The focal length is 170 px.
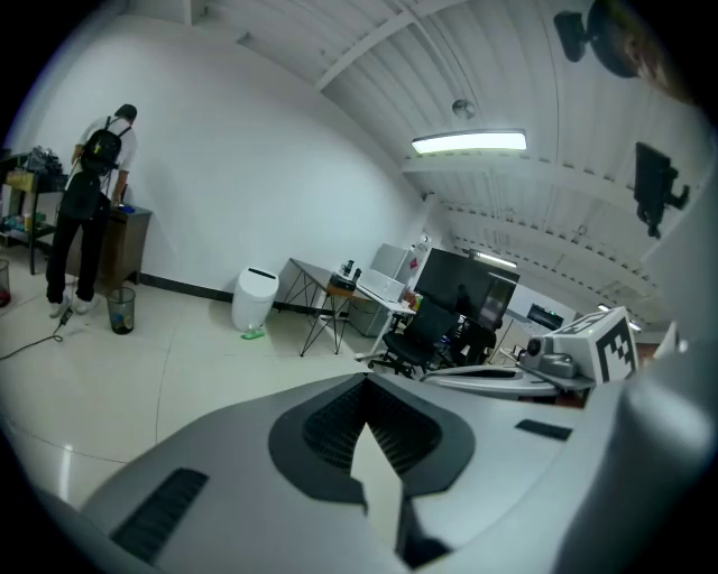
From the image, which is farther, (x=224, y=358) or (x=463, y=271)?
(x=463, y=271)

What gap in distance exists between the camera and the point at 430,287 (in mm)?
2245

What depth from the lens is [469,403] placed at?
0.061 metres

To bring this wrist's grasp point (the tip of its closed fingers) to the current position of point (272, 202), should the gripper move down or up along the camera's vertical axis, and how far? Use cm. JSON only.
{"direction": "up", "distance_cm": 100.0}

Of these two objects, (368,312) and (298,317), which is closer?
(298,317)

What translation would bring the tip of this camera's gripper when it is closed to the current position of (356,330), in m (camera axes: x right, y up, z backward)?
(-0.101, -0.610, -2.627)

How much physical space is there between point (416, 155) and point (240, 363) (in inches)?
131.98

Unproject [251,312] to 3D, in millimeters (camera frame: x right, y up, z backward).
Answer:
(-978, -200, -1353)

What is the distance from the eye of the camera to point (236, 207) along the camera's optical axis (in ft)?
4.558

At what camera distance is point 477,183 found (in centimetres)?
200.6

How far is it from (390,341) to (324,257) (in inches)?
54.77

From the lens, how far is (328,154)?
170.1 centimetres

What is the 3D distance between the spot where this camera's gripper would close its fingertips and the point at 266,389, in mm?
1293

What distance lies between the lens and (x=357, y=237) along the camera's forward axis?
2.458 m

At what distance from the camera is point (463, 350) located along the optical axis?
2.289 meters

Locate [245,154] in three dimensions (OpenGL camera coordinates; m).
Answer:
(-1.150, 1.343, -1.210)

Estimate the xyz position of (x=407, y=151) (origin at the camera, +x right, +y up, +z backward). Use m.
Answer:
(0.705, 2.126, -2.142)

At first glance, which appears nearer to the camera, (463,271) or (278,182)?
(278,182)

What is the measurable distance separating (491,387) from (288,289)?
7.466 feet

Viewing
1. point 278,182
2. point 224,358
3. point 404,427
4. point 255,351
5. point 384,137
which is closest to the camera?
point 404,427

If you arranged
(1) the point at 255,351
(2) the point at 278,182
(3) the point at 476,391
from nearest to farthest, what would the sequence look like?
1. (3) the point at 476,391
2. (1) the point at 255,351
3. (2) the point at 278,182

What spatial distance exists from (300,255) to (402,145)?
2196 mm

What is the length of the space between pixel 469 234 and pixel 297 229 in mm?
4087

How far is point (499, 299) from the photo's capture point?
5.258 ft

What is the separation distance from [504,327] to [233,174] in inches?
211.27

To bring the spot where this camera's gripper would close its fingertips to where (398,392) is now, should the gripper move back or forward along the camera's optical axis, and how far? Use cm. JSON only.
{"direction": "back", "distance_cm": 2.8}

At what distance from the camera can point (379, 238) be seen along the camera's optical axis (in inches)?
107.61
